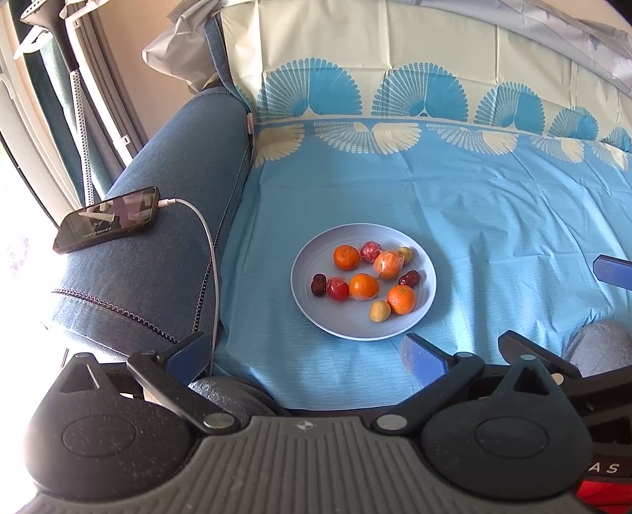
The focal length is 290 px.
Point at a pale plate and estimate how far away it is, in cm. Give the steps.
Location: (345, 320)
Opposite edges: (290, 282), (436, 282)
Apparent size = 436 - 290 = 146 px
True size ~ 19.9 cm
Depth = focal length * true size / apparent size = 290 * 19.9 / 146 = 39.5 cm
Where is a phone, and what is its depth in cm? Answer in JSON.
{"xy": [130, 213], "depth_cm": 31.3}
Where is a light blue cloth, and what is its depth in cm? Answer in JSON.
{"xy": [512, 231], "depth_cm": 43.4}
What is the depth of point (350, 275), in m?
0.417
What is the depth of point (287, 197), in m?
0.549
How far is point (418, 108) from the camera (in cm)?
65.7
